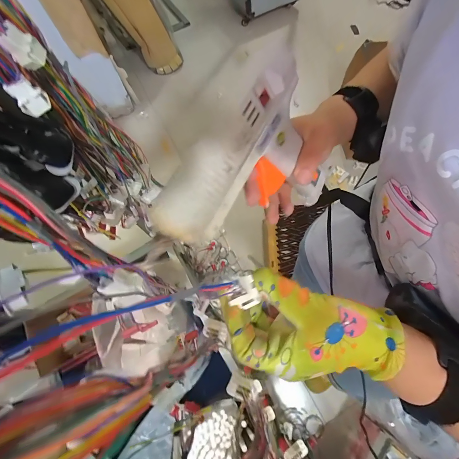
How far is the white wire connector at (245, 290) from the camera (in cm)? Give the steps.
Edge pixels: (246, 272), (246, 309)
Physical span ≈ 2.9 cm
Span in pixels = 309 − 272 = 37 px
Focal length ≈ 260 px
Distance from the camera = focal length × physical span / span in pixels = 260 × 2.9 / 37 = 20.4 cm
